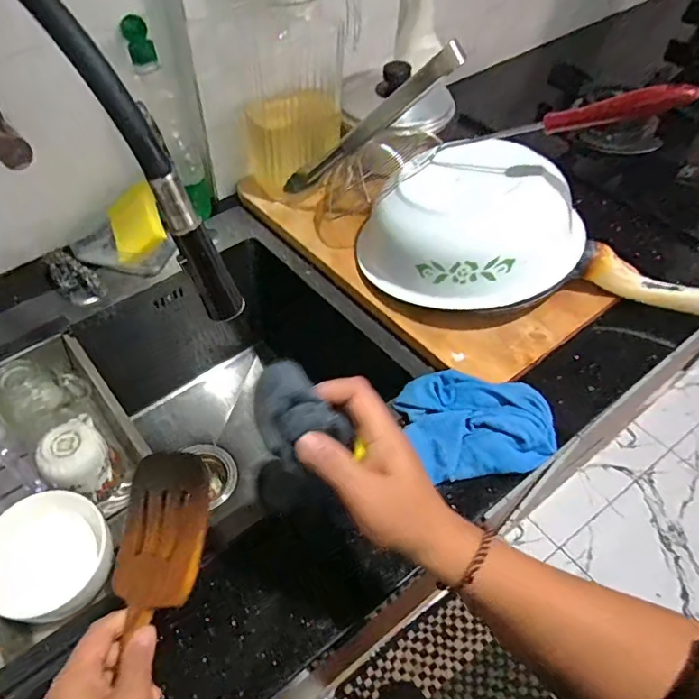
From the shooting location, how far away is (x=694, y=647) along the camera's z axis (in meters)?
0.31

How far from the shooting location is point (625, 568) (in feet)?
4.31

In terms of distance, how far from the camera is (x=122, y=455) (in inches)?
21.61

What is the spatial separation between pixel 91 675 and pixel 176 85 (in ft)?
2.15

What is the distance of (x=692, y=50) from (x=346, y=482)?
1283 mm

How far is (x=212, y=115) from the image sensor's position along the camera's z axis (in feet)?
2.30

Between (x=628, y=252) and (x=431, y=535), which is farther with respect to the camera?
(x=628, y=252)

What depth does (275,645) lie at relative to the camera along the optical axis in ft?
1.33

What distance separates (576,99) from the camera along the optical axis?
0.93 m

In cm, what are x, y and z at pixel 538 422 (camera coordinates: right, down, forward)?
(19.0, 7.8, 53.6)

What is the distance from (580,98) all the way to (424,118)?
33.2 cm

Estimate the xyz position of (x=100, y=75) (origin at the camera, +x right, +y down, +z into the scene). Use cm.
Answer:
(-16.4, -17.8, 34.1)

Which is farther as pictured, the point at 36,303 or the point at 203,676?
the point at 36,303

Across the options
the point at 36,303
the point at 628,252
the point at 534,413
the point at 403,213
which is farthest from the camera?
the point at 628,252

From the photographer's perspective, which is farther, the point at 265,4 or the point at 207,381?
the point at 207,381

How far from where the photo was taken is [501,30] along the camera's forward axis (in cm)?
104.6

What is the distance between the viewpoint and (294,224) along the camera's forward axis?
728 millimetres

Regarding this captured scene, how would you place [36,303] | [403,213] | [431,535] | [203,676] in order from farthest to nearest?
1. [36,303]
2. [403,213]
3. [203,676]
4. [431,535]

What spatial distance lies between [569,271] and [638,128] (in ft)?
1.36

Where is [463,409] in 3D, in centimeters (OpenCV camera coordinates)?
(11.7, 6.6, 54.9)

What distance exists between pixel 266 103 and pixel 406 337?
0.34 m

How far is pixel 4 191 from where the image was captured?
0.64 m
